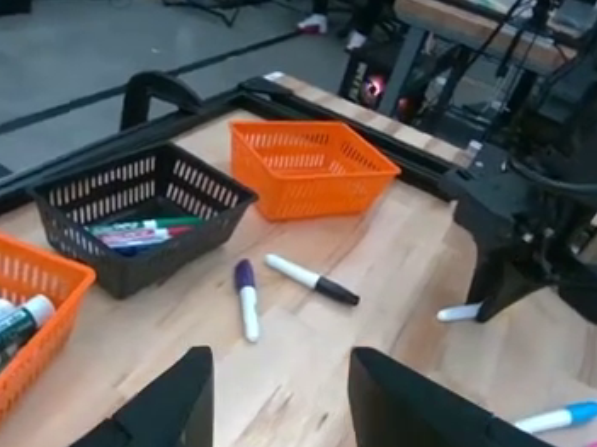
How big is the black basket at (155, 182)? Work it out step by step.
Physical size ~ 16.5 cm
Edges: (57, 248), (244, 186)
Size in the image = sqrt((244 - 57)**2 + (248 - 186)**2) = 197 px
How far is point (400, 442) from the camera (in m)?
0.08
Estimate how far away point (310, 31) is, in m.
4.35
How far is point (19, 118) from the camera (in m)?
2.39
